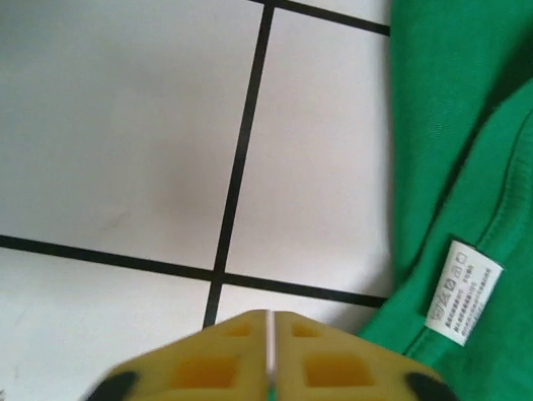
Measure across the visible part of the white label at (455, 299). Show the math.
Physical span ≈ 3.2 cm
Edge pixels: (438, 333), (479, 252)
Apparent span = √((479 − 438)² + (333 − 252)²) = 91 px
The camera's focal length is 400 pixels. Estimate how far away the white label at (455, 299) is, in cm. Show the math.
Distance from the camera = focal length × physical span / apparent span = 400 × 3.2 / 91 = 14.1 cm
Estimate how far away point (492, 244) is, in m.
0.147
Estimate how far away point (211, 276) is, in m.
0.137
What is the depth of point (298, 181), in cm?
14.2
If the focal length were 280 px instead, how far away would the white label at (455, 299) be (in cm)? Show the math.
Distance from the camera = focal length × physical span / apparent span = 280 × 3.2 / 91 = 9.8 cm
